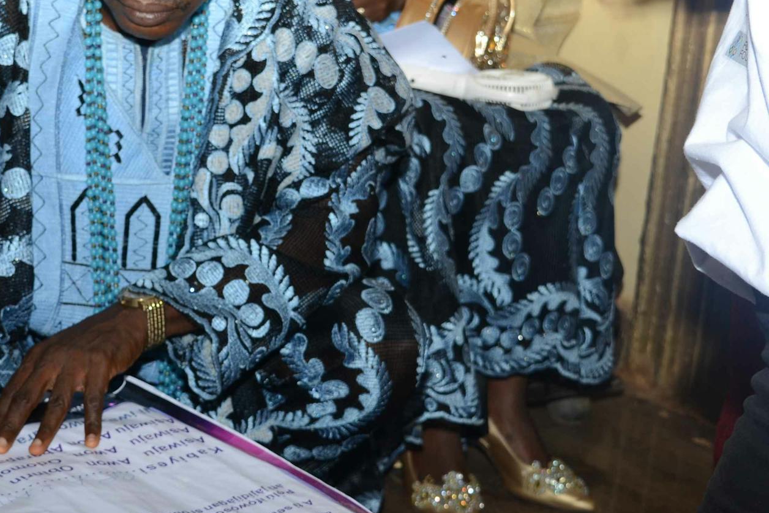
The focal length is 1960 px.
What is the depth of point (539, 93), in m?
3.053
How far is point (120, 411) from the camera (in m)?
2.016
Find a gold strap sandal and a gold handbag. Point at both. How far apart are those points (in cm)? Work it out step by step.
Gold strap sandal: at (536, 475), depth ≈ 296.3 cm
Gold handbag: at (461, 2), depth ≈ 323.1 cm
Gap across the image ≈ 74.5 cm
Depth gap = 323.1 - 296.3 = 26.8 cm
Distance = √(gap across the image² + depth gap²) = √(74.5² + 26.8²) = 79.2 cm
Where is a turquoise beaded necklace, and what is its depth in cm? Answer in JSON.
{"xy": [105, 155], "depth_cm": 238.0}
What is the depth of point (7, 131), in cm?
236.3
